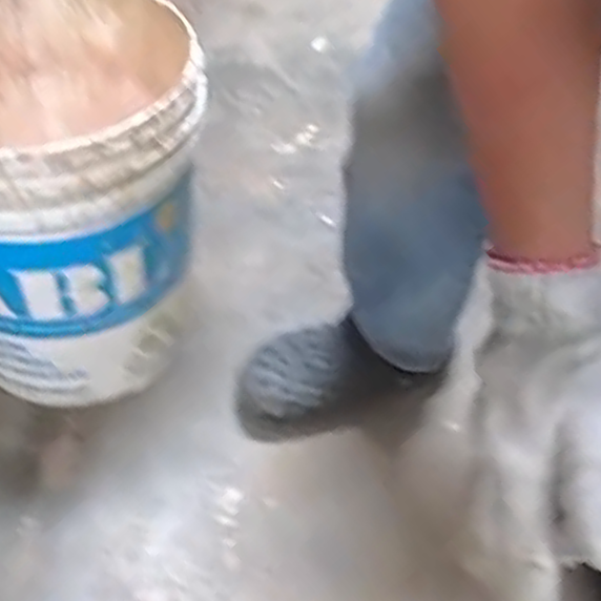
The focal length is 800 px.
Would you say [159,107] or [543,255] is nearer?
[543,255]

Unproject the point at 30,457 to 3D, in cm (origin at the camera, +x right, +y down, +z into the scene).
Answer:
(-28.2, 16.3, 82.2)

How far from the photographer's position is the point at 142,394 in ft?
2.93

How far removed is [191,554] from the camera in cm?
77.5

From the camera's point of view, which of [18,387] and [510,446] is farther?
[18,387]

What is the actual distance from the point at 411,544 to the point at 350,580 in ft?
0.26

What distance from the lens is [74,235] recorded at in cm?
67.4

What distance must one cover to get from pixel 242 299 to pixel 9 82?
0.36m

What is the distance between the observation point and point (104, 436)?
85.4 cm

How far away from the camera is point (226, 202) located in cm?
104.6

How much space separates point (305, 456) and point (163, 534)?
176mm

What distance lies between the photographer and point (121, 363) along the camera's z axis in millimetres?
846

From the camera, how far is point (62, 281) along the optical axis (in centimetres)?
71.8

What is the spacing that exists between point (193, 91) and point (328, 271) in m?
0.38

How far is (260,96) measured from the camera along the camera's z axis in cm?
127.8

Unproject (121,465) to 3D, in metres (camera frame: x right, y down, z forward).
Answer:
(-0.189, 0.174, 0.835)

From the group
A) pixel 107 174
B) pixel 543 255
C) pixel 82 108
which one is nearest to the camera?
pixel 543 255

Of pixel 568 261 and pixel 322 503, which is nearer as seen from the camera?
pixel 568 261

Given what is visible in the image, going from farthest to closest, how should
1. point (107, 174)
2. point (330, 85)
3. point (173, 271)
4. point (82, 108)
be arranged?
point (330, 85) > point (82, 108) > point (173, 271) > point (107, 174)

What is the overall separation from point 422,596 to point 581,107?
571 mm

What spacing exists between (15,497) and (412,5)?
0.60m

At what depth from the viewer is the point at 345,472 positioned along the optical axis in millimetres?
876

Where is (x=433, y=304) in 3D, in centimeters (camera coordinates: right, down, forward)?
(11.9, 0.3, 72.9)
